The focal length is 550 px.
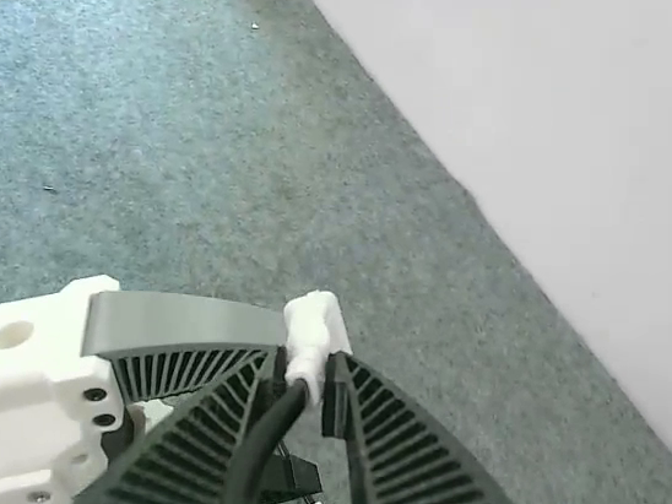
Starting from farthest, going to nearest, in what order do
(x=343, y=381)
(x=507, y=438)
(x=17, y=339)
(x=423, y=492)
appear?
(x=507, y=438) → (x=17, y=339) → (x=343, y=381) → (x=423, y=492)

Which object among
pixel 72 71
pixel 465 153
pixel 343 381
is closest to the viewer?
pixel 343 381

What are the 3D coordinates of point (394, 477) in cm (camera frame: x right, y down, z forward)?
(0.9, 3.6, 8.9)

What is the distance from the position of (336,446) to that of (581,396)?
9.32 inches

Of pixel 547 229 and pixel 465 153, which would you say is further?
pixel 465 153

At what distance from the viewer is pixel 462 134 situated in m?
0.58

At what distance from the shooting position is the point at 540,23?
0.48 metres

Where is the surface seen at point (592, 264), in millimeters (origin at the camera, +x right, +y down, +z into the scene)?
(234, 11, 500)

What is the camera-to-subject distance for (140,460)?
88 millimetres

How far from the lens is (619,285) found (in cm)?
48.5

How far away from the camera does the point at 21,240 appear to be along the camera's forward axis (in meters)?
0.42

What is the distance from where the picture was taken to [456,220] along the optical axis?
1.864 feet

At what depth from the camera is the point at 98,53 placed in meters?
0.55

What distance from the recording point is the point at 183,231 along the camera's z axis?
465 mm

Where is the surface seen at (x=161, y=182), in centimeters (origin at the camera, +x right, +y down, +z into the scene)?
(-15.2, -6.1, 48.7)

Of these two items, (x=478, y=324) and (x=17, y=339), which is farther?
(x=478, y=324)

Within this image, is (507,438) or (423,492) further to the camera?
(507,438)

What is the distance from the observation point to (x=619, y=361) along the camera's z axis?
507 mm

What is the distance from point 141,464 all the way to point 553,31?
1.604 feet

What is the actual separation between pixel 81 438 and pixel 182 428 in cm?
7.6

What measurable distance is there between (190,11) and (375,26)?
8.18 inches

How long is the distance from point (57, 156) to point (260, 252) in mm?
186

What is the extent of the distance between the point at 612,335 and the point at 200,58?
0.49m
